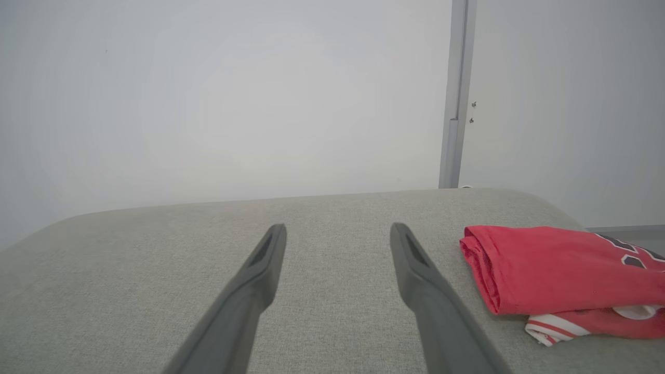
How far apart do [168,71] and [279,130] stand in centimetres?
28.6

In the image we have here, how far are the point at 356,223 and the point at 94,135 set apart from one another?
0.734 m

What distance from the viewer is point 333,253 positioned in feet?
1.069

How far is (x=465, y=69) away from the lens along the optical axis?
0.593 meters

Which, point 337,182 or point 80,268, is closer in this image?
point 80,268

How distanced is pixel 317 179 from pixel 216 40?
403mm

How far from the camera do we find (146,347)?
243mm

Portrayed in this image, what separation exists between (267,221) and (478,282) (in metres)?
0.303

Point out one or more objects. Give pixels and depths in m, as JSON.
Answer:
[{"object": "garment", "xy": [550, 267], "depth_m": 0.235}]

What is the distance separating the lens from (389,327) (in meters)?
0.234

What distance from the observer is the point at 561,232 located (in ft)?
0.923

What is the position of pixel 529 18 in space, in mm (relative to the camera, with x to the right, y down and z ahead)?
(437, -373, 548)

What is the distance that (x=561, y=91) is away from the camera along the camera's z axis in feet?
1.996

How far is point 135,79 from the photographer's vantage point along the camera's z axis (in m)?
0.590

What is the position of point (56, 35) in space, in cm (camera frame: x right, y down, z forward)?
(-63.6, -34.7, 54.2)

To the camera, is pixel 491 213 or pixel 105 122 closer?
pixel 491 213

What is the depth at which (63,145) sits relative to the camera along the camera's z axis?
655mm

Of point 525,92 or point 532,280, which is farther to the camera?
point 525,92
